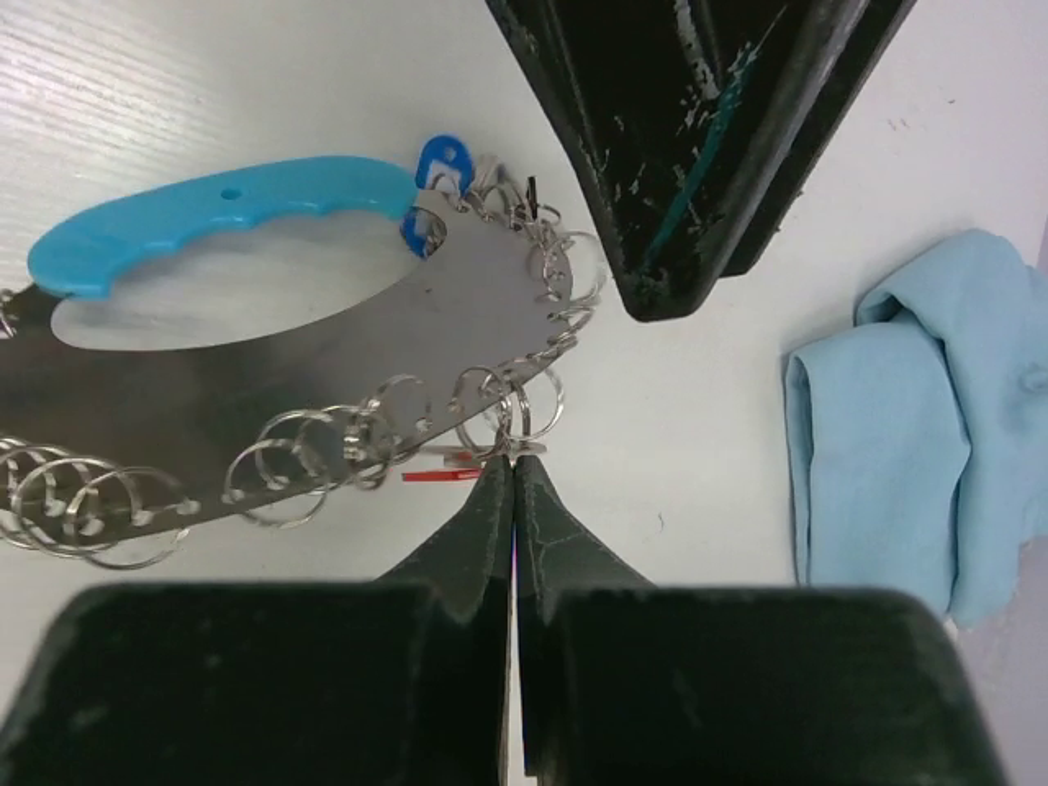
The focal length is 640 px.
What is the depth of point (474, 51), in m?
0.25
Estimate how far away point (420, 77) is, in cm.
23.9
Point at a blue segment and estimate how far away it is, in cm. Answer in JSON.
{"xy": [446, 151], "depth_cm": 24.3}
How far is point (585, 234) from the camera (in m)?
0.28
